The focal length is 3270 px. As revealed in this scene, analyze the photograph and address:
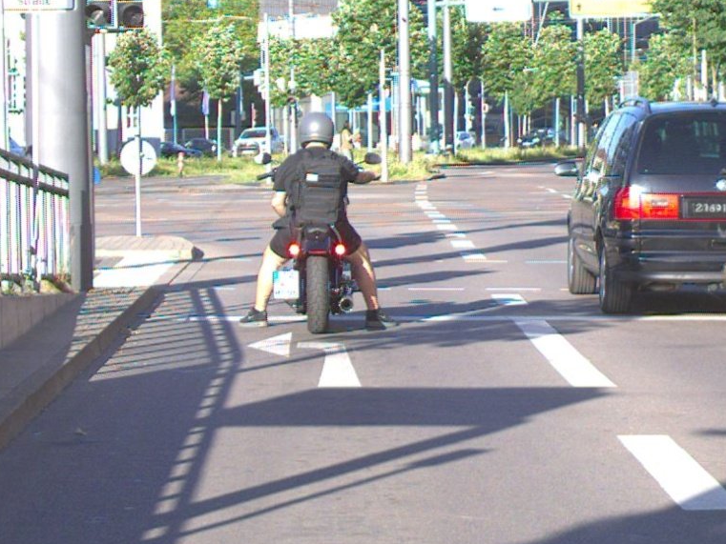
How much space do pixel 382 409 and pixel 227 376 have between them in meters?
2.43

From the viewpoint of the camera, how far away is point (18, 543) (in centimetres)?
1213

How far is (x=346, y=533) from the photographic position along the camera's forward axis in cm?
1235

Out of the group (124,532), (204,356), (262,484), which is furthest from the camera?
(204,356)

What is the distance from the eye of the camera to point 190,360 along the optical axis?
2147cm

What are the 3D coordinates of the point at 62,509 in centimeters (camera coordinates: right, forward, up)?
(-120, 1313, -95)

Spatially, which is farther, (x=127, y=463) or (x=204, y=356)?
(x=204, y=356)

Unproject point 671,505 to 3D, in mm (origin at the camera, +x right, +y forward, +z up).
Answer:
(1261, 13401, -951)

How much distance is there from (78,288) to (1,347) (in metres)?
6.96

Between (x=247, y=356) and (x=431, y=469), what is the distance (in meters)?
6.98

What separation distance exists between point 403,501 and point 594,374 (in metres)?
6.89

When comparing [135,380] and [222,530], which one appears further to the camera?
[135,380]

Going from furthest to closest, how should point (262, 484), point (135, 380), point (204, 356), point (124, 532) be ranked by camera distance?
point (204, 356) → point (135, 380) → point (262, 484) → point (124, 532)

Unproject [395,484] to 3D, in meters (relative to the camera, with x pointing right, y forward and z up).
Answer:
(0.14, 14.07, -0.91)

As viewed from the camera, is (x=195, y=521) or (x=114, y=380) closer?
(x=195, y=521)

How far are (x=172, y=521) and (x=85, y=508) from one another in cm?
48

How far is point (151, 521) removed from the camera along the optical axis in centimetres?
1299

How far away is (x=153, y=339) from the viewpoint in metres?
23.4

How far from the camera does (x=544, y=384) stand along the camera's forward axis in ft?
63.7

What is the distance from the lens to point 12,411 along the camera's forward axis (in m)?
16.2

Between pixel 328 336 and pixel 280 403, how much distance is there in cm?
544

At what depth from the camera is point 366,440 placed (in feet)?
52.4

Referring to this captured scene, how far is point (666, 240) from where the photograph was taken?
992 inches
